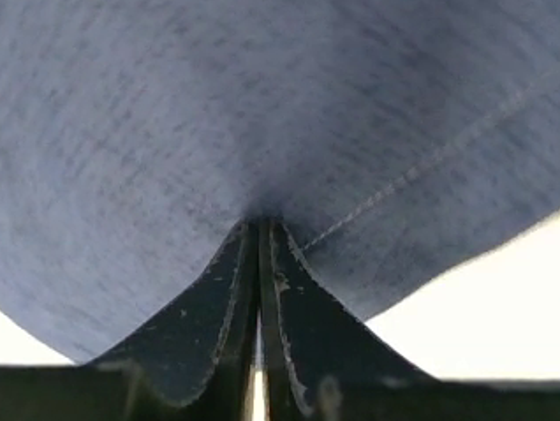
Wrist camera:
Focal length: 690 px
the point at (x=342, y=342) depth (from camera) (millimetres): 87
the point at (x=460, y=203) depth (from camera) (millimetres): 134
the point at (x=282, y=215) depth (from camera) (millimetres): 146
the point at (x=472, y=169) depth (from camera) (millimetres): 129
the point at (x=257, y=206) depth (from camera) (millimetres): 146
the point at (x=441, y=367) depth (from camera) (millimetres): 167
